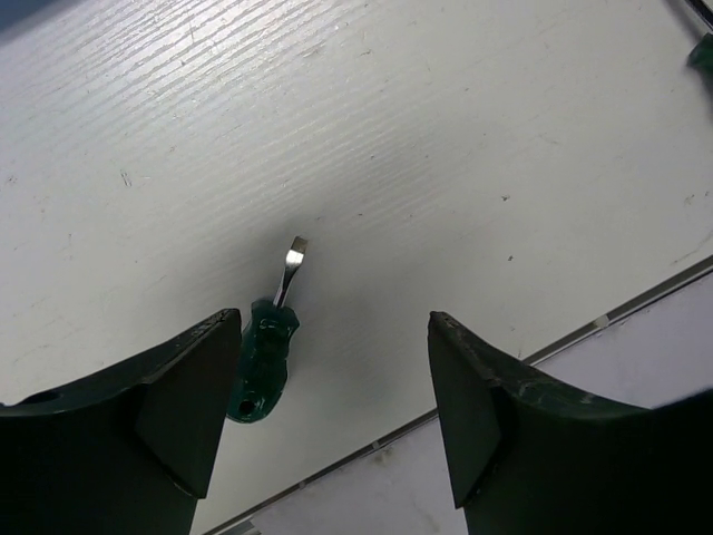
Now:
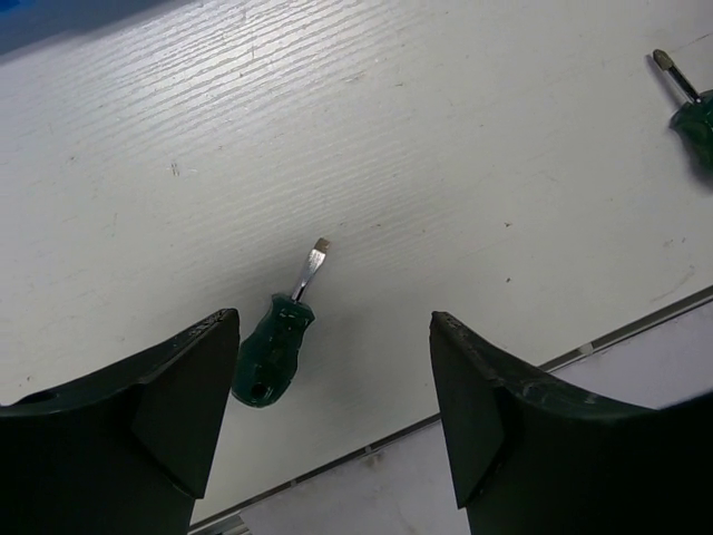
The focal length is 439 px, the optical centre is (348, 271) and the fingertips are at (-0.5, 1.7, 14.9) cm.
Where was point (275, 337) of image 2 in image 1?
[259, 349]
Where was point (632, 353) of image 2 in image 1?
[653, 322]
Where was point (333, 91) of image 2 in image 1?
[291, 70]
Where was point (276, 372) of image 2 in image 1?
[265, 386]
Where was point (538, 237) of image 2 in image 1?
[541, 209]
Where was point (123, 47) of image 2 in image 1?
[42, 46]
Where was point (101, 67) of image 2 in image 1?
[23, 72]
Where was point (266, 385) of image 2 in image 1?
[254, 400]
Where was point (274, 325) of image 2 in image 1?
[255, 338]
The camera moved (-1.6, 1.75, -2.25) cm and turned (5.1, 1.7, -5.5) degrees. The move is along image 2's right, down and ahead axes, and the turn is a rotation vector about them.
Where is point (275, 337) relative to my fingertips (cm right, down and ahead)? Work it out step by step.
In image 1: (259, 349)
Lens distortion: small
Corrected for the turn = (259, 349) rotated by (-5.1, -1.7, 5.5) degrees = (234, 381)
Disparity in y = 381 - 337 = 44 px
Pixels from centre = 381 - 271 = 110 px
Depth = (focal length * move down - pixels from centre * move ahead) / disparity = (439 * 1.75 - 110 * (-2.25)) / 44 = (768.25 - (-247.5)) / 44 = 1015.75 / 44 = 23.1 cm
Right of the camera = (x - centre x) * depth / focal length = (275 - 348) * 23.1 / 439 = -3.8 cm
Down from the camera = (y - centre y) * depth / focal length = (337 - 271) * 23.1 / 439 = 3.5 cm
From the fingertips = (right, down, depth) - fingertips = (-3.8, 3.5, 23.1) - (-0.5, 1.7, 14.9) = (-3.3, 1.8, 8.2) cm
Between the fingers? no
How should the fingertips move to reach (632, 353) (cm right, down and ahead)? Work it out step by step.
In image 1: (653, 322)
Lens distortion: small
Corrected for the turn = (653, 322) rotated by (-5.1, -1.7, 5.5) degrees = (631, 389)
Disparity in y = 389 - 353 = 36 px
Pixels from centre = 389 - 271 = 118 px
Depth = (focal length * move down - pixels from centre * move ahead) / disparity = (439 * 1.75 - 118 * (-2.25)) / 36 = (768.25 - (-265.5)) / 36 = 1033.75 / 36 = 28.7 cm
Right of the camera ≈ 18.9 cm
Down from the camera ≈ 5.4 cm
From the fingertips = (right, down, depth) - fingertips = (18.9, 5.4, 28.7) - (-0.5, 1.7, 14.9) = (19.4, 3.7, 13.8) cm
Between the fingers? no
